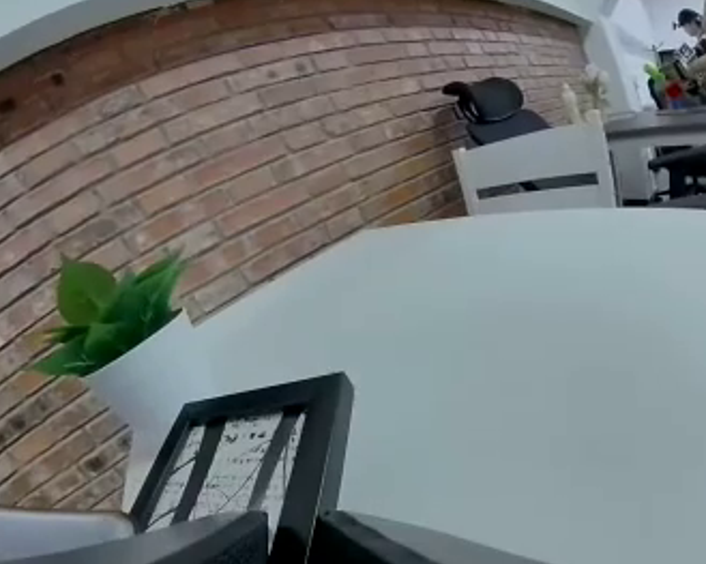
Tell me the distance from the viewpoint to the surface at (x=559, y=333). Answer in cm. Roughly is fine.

Roughly 21 centimetres from the viewpoint.

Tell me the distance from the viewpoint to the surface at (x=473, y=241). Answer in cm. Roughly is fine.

Roughly 45 centimetres from the viewpoint.

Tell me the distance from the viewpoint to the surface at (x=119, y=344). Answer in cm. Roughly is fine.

Roughly 21 centimetres from the viewpoint.

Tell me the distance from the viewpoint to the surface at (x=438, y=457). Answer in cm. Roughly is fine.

Roughly 15 centimetres from the viewpoint.

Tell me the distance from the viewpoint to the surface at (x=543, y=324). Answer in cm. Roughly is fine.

Roughly 22 centimetres from the viewpoint.

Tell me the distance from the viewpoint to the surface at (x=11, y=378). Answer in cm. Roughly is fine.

Roughly 42 centimetres from the viewpoint.

